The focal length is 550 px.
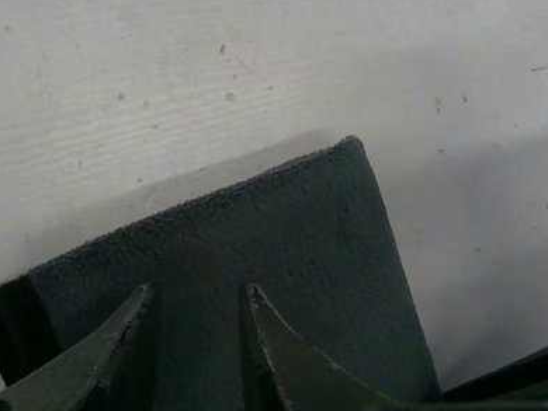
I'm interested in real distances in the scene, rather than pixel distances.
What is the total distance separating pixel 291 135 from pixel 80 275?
9.8cm

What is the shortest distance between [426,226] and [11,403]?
20.2cm

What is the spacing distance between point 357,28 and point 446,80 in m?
0.049

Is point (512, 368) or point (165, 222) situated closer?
point (165, 222)

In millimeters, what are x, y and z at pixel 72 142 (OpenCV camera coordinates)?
(-71, -22, 188)

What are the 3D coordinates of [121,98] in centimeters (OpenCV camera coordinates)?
(-5.6, -3.9, 19.5)

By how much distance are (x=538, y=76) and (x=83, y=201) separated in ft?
0.721

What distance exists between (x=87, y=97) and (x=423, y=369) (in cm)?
17.1

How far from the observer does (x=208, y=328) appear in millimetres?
192

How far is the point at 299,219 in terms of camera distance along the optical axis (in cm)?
20.8

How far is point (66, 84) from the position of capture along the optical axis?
0.617ft

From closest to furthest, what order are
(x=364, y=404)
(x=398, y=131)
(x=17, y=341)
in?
(x=364, y=404) → (x=17, y=341) → (x=398, y=131)

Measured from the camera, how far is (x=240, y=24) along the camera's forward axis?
21.4 centimetres

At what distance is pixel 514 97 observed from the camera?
0.872 ft

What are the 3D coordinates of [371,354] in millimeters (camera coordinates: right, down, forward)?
(38, 59, 220)

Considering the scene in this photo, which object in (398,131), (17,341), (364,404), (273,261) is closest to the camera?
(364,404)

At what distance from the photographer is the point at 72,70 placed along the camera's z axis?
189 millimetres

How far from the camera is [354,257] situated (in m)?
0.218

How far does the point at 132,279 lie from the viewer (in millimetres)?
181

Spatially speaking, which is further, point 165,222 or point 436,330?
point 436,330

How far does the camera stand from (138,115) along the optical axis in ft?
0.649

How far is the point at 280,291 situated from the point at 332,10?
0.118 m

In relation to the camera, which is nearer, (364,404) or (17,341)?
(364,404)
